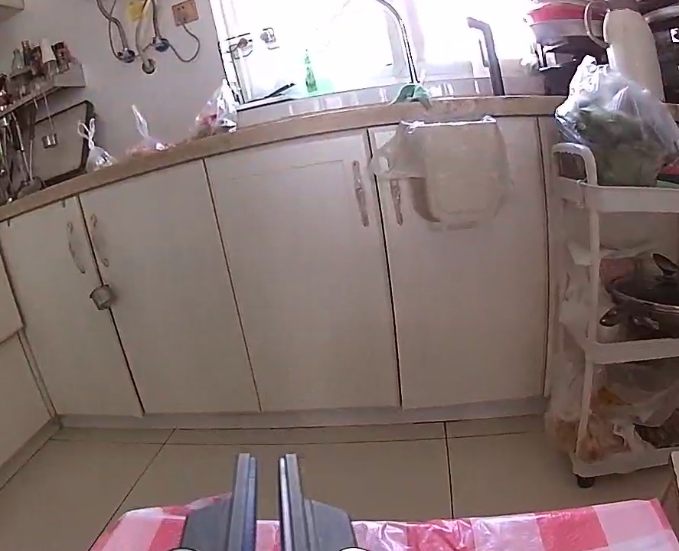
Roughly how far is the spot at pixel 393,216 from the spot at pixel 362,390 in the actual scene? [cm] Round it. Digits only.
47
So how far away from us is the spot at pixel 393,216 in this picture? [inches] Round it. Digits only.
43
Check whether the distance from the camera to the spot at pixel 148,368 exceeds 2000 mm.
No.
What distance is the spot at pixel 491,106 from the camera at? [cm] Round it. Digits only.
100
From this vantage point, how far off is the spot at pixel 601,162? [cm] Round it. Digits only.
78
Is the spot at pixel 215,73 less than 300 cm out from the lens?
Yes.
